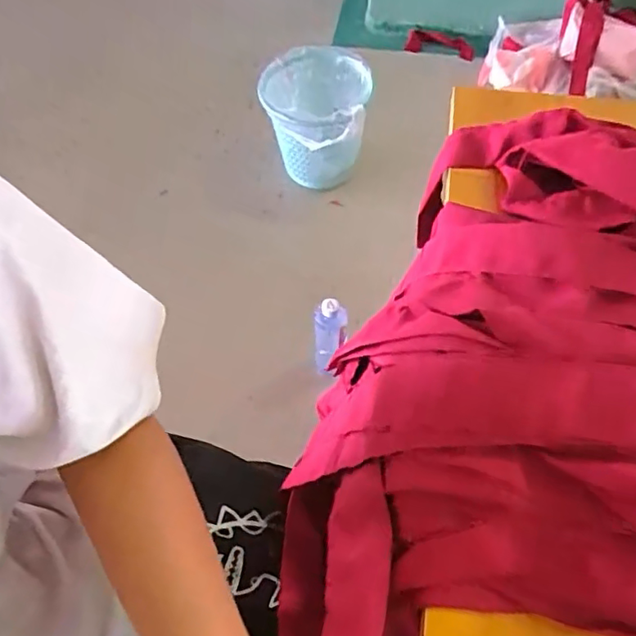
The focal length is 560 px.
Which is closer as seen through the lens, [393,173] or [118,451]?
[118,451]

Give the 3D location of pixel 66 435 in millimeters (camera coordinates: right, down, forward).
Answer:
(-141, 66, 317)

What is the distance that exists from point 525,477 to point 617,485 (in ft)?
0.156

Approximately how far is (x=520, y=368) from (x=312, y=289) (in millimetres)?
1045

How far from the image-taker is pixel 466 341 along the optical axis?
0.366 metres

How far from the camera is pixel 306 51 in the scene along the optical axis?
1.379m

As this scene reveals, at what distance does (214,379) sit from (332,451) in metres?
0.793

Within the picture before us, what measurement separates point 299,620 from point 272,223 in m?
1.114

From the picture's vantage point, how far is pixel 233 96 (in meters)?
1.608

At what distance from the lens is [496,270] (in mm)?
417

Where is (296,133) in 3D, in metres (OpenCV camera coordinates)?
(-0.048, -0.416, 1.288)

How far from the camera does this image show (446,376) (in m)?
0.361

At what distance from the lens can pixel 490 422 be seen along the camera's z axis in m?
0.335

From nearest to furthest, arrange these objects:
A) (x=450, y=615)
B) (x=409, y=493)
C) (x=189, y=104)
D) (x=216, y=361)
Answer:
(x=450, y=615) → (x=409, y=493) → (x=216, y=361) → (x=189, y=104)

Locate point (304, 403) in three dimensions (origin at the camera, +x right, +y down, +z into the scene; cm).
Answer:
(-2.7, 17.6, 115.9)

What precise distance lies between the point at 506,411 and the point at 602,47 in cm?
148.7

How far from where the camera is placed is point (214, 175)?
152.3 cm

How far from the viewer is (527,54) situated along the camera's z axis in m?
1.528

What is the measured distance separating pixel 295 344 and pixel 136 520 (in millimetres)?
969

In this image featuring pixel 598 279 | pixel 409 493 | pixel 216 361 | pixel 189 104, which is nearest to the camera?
pixel 409 493

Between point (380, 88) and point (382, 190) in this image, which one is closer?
point (382, 190)

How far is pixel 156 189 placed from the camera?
148.7cm

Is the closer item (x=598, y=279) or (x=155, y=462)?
(x=155, y=462)
